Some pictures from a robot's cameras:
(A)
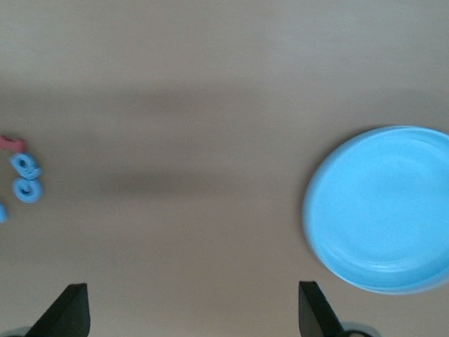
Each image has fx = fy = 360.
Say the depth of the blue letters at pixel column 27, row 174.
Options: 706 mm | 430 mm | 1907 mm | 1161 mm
430 mm

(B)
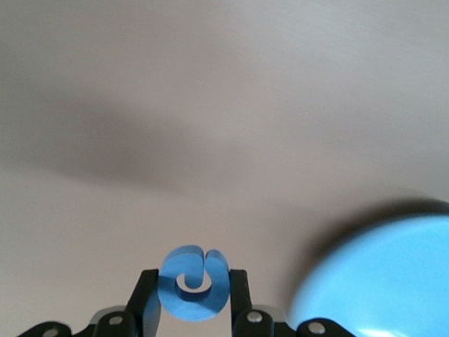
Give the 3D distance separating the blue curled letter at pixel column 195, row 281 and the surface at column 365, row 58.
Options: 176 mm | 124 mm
176 mm

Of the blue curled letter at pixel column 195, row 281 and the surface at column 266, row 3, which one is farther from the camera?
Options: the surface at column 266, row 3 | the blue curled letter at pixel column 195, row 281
the surface at column 266, row 3

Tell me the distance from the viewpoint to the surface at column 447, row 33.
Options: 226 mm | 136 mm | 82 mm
226 mm

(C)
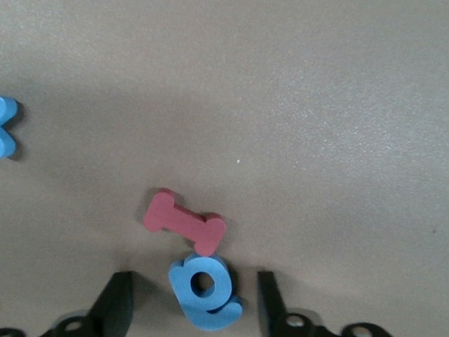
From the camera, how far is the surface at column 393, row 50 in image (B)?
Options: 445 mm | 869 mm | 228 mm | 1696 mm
228 mm

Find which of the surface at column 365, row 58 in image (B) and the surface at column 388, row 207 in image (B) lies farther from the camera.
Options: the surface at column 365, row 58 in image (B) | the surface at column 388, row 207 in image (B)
the surface at column 388, row 207 in image (B)

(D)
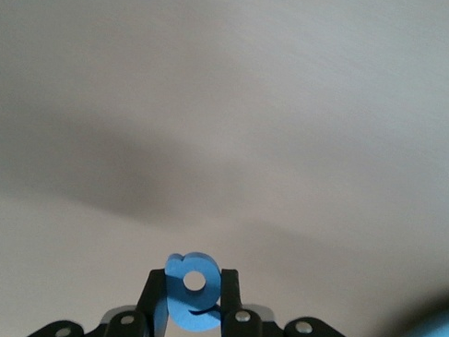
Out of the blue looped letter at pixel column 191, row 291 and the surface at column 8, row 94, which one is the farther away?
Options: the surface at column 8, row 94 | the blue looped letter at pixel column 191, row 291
the surface at column 8, row 94

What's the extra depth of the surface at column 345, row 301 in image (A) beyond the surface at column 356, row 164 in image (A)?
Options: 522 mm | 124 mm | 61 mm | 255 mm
61 mm

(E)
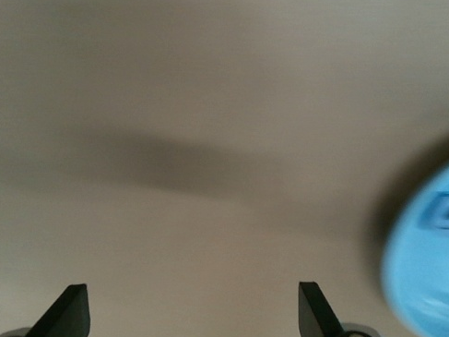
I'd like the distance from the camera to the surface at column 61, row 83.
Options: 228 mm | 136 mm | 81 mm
228 mm

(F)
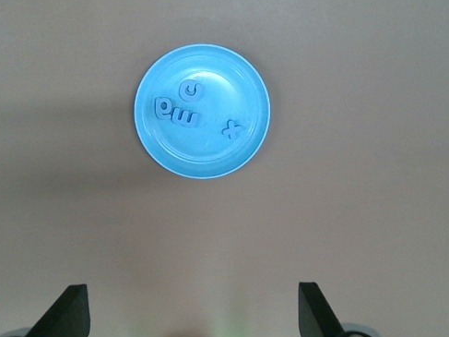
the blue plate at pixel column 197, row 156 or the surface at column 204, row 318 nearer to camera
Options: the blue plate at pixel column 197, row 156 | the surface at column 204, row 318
the blue plate at pixel column 197, row 156

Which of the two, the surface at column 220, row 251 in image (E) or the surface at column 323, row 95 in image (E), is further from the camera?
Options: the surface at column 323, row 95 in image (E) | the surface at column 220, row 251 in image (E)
the surface at column 220, row 251 in image (E)

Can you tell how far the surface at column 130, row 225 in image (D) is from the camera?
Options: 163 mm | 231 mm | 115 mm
231 mm

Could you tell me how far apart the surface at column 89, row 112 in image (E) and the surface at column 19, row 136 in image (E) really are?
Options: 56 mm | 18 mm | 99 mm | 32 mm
56 mm

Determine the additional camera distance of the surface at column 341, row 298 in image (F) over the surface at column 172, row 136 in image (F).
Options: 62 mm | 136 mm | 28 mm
136 mm

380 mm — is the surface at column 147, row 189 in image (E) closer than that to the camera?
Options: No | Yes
Yes

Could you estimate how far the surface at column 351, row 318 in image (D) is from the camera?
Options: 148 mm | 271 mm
271 mm

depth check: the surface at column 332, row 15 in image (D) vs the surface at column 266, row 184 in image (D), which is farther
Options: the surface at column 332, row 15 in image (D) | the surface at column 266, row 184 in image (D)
the surface at column 266, row 184 in image (D)

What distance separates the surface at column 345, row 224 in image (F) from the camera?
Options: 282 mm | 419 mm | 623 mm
623 mm

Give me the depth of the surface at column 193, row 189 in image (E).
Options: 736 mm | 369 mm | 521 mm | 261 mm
261 mm

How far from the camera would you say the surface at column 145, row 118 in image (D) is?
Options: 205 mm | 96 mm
205 mm

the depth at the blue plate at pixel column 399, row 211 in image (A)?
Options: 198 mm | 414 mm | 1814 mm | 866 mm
414 mm

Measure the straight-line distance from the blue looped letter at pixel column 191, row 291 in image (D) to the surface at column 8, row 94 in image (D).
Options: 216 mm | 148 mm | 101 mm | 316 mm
148 mm

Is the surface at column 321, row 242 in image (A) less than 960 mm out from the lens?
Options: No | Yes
Yes

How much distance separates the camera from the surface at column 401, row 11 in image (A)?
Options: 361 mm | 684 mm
361 mm

